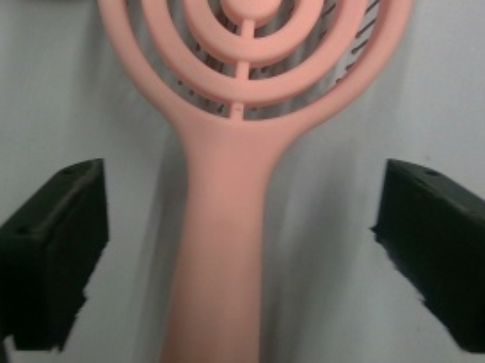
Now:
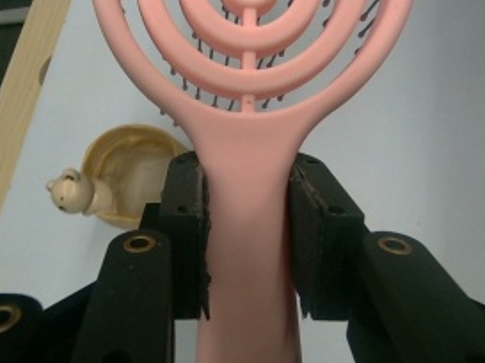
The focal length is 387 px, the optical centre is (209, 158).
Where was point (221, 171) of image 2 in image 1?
moved
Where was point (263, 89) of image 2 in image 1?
moved
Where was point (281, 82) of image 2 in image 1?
moved
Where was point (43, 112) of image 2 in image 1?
out of view
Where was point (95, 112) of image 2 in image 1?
out of view
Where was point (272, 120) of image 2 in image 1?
moved
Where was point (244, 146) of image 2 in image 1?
moved
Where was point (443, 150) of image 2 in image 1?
out of view
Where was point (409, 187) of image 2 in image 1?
out of view
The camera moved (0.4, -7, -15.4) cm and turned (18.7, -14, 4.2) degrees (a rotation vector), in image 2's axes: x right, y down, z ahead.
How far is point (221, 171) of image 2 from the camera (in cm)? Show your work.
Match in image 1: it moved, so can't triangulate
Depth by eye ~ 8.0 cm
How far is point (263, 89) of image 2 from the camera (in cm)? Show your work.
Match in image 1: it moved, so can't triangulate
Depth by eye ~ 7.8 cm
